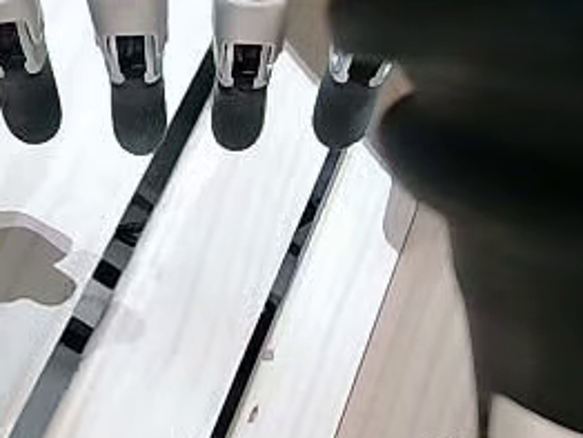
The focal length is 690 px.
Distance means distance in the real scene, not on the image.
Q: What's the length of the vector from the spot at [116, 87] to the spot at [190, 343]?
A: approx. 10.1 centimeters
Q: Please estimate how far the spot at [314, 36] lies from the spot at [101, 339].
A: approx. 13.9 centimeters
Q: Given 40 centimeters, is the spot at [386, 214] nearer the camera than that? (yes/no)
A: yes
